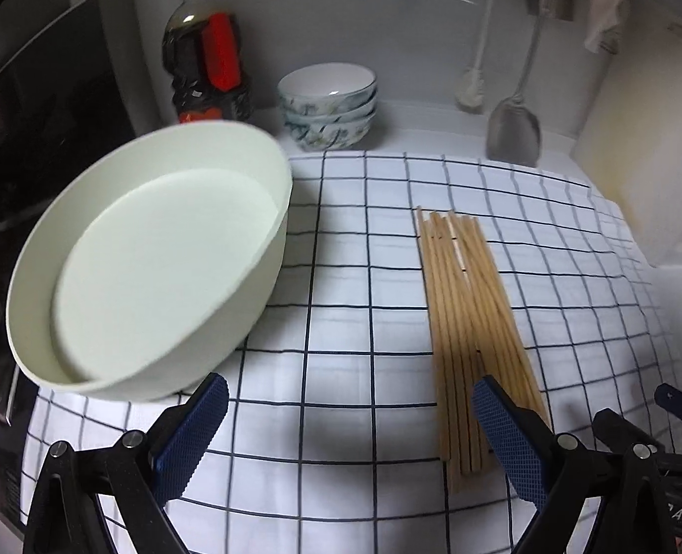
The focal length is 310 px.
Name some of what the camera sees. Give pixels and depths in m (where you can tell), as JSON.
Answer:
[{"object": "metal spatula", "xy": [515, 128], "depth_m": 0.322}, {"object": "dark sauce bottle", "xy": [207, 53], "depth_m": 0.240}, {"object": "pale cutting board", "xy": [659, 148]}, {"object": "checked cloth", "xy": [351, 307], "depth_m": 0.234}]

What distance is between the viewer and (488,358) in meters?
0.206

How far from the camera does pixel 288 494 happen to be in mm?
151

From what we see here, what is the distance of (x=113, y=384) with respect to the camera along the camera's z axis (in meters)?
0.117

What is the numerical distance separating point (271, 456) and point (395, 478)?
0.080 m

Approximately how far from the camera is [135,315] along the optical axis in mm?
201

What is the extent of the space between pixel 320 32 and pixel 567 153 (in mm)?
475

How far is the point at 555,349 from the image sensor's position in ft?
0.689

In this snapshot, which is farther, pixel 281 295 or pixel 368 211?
pixel 368 211

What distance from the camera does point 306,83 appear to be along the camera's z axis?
31.9 cm

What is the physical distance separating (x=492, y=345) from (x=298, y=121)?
0.296 meters

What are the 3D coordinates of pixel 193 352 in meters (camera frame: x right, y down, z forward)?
(-0.079, 0.040, 0.147)

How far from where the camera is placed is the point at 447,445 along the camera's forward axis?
171 millimetres

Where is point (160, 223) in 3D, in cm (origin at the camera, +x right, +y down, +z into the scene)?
(-17.7, -5.4, 26.0)

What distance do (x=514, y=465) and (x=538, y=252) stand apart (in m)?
0.272

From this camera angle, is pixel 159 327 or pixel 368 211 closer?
pixel 159 327

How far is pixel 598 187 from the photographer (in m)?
0.368
